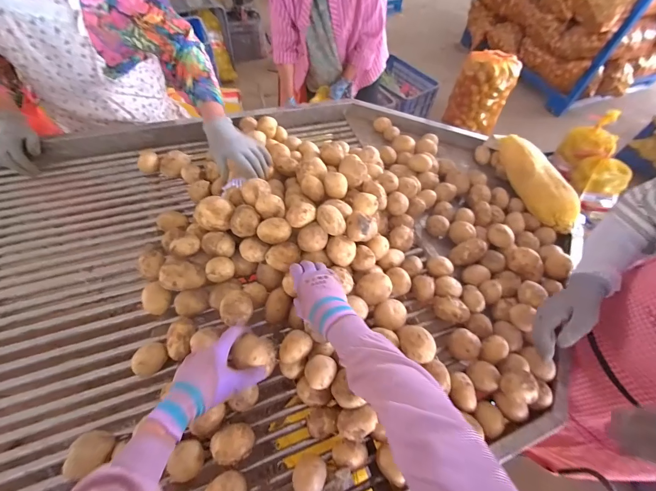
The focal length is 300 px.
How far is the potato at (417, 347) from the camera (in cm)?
55.9
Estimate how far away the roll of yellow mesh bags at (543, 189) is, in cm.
82.8
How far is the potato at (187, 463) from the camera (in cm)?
46.9
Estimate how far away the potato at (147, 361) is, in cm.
54.7
